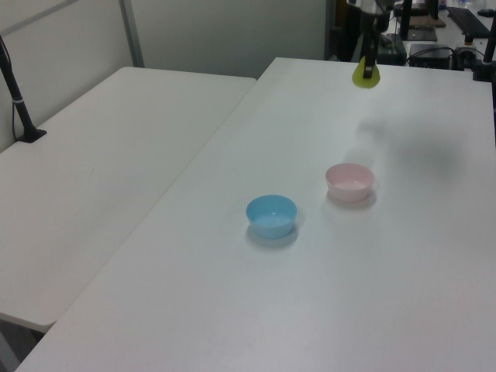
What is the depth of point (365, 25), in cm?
125.3
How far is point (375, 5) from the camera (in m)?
1.205
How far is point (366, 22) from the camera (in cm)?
124.7
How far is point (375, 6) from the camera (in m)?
1.206
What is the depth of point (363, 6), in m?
1.225
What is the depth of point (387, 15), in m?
1.247
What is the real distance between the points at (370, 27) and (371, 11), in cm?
4.4
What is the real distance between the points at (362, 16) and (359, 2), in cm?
3.6
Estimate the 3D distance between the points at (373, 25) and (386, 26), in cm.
3.9
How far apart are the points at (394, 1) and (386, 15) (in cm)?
17.0
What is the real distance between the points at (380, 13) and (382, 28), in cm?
4.5
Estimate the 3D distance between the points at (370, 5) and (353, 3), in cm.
7.0
